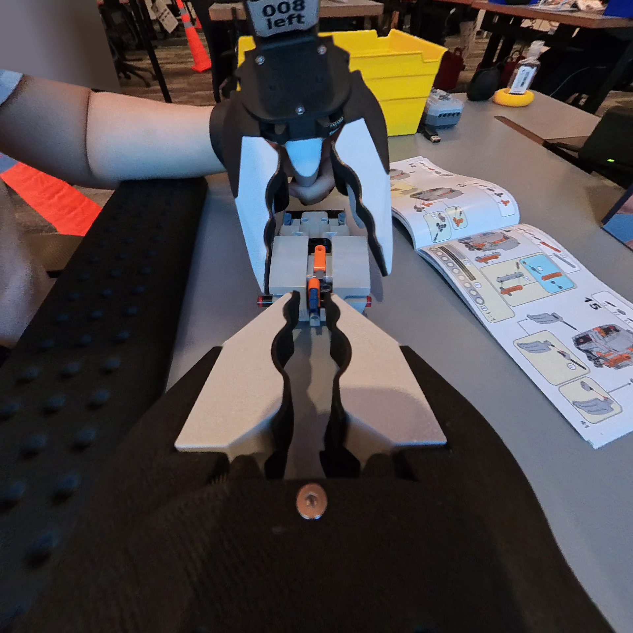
Depth to pixel x=15, y=164, please. -> about 99.2 centimeters
Ranking pixel x=549, y=563 and pixel x=1, y=155 by distance from the camera, which comes out farther? -> pixel x=1, y=155
What's the camera's distance to pixel x=235, y=274? -> about 24.3 centimeters
Where along the depth axis is pixel x=589, y=458, counting from the camera? -> about 14.8 centimeters
Checking: how far is pixel x=288, y=456 from my camera right now? -> about 15.1 centimeters
